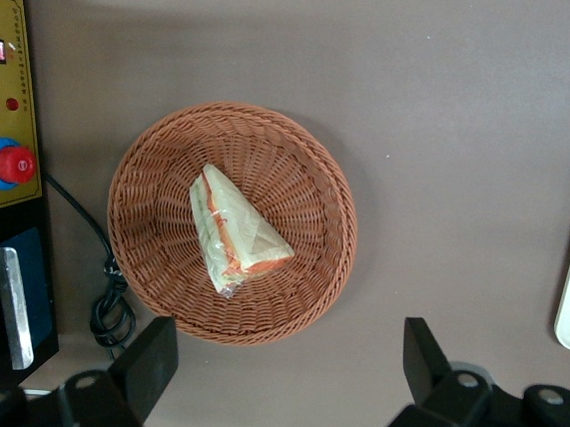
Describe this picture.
A wrapped triangular sandwich lies in a round brown basket on a grey surface, with black gripper parts at the bottom and a yellow panel with a red button at the left.
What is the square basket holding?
The basket is round; it holds a wrapped sandwich.
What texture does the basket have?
Woven
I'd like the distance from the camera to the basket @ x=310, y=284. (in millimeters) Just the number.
484
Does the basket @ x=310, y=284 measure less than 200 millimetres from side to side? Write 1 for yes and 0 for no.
0
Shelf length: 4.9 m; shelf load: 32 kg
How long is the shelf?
4.9 m
